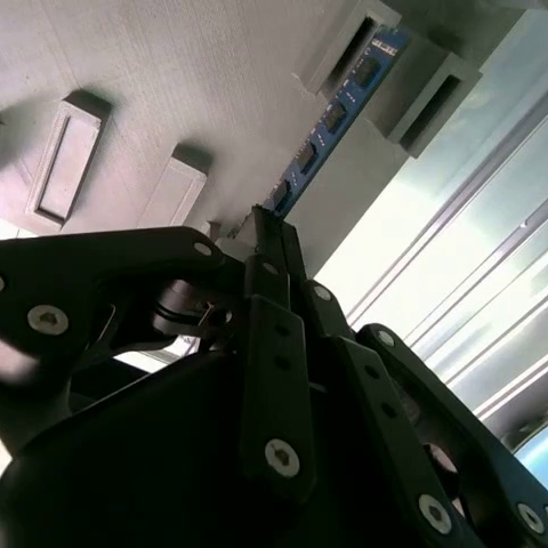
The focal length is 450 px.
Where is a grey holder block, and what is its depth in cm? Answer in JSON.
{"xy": [82, 114], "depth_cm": 17.5}
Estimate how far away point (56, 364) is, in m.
0.071
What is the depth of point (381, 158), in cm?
19.4
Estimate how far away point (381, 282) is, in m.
0.236
